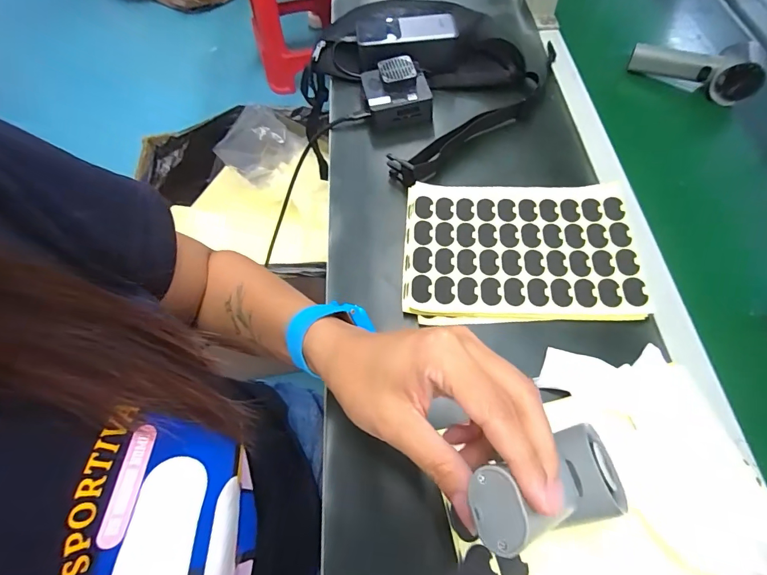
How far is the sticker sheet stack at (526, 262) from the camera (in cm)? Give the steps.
Opposite edges: (403, 252), (637, 252)
True span ≈ 23.4 cm
Apparent span = 637 - 403 = 234 px
Focal length ≈ 400 px
Distance from the camera = focal length * true span / apparent span = 400 * 23.4 / 234 = 40.0 cm
